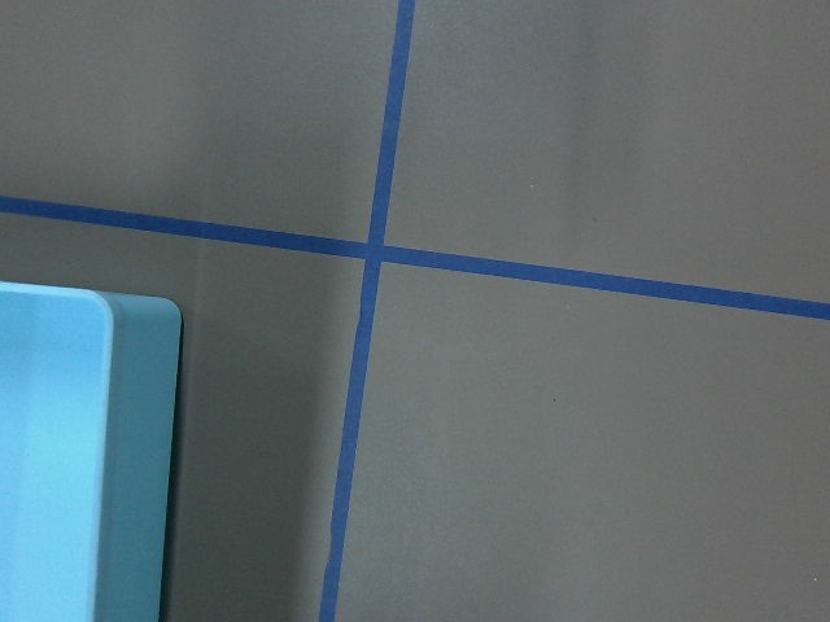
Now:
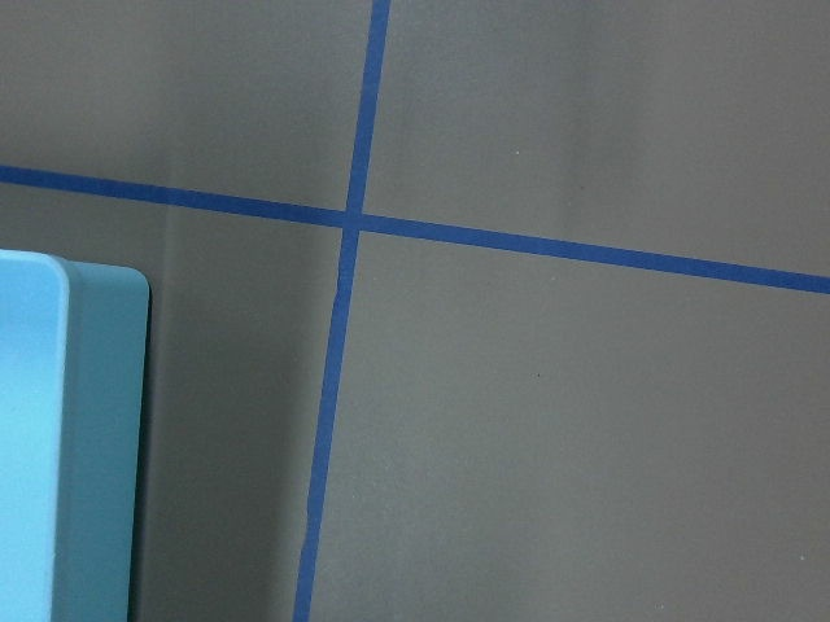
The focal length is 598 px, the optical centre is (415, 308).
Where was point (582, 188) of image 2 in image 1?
[595, 219]
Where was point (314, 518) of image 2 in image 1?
[337, 539]
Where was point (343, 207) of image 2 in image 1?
[365, 239]
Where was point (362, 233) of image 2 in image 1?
[383, 264]
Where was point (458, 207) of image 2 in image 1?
[475, 239]
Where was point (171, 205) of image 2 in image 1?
[203, 238]
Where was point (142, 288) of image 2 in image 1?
[175, 318]
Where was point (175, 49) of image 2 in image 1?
[207, 92]
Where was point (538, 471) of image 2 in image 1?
[555, 493]
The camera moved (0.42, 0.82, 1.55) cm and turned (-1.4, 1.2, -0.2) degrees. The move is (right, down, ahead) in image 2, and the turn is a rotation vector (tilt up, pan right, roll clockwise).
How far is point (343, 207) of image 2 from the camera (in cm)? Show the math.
Same point in image 1: (365, 239)
Lens distortion: small
With the camera's turn undone = (365, 239) rotated by (1.4, -1.2, 0.2) degrees = (352, 224)
Shift in y = 224 − 207 = 17 px
Pixels from centre = 224 − 308 = -84 px
Depth = (focal length × move down − pixels from centre × move ahead) ÷ shift = (598 × 0.82 − (-84) × 1.55) ÷ 17 = (490.36 − (-130.2)) ÷ 17 = 620.56 ÷ 17 = 36.5 cm
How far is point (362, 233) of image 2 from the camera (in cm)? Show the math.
Same point in image 1: (383, 264)
Lens distortion: small
With the camera's turn undone = (383, 264) rotated by (1.4, -1.2, 0.2) degrees = (371, 249)
Shift in y = 249 − 233 = 16 px
Pixels from centre = 249 − 308 = -59 px
Depth = (focal length × move down − pixels from centre × move ahead) ÷ shift = (598 × 0.82 − (-59) × 1.55) ÷ 16 = (490.36 − (-91.45)) ÷ 16 = 581.81 ÷ 16 = 36.4 cm
